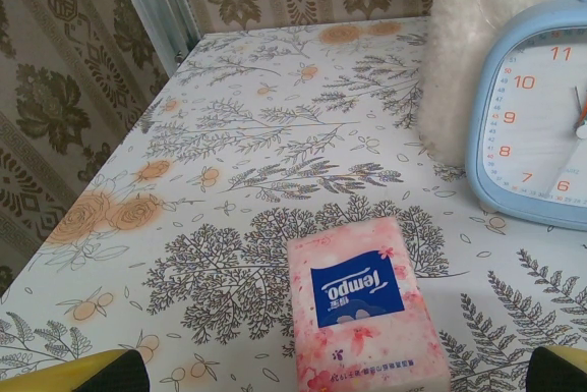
Quick one: depth of the small blue clock at (570, 120)?
A: 274 millimeters
B: 163 millimeters
B
So if I just push forward from here, do I pass within 10 millimeters of the pink tissue pack at (361, 319)?
A: Yes
B: No
B
What left-right and up-down translation of the end effector aligns it with the small blue clock at (570, 120), leaving depth alone?
A: right: 98 millimeters, then down: 39 millimeters
B: left: 98 millimeters, then up: 39 millimeters
C: right: 98 millimeters, then up: 39 millimeters
D: left: 98 millimeters, then down: 39 millimeters
C
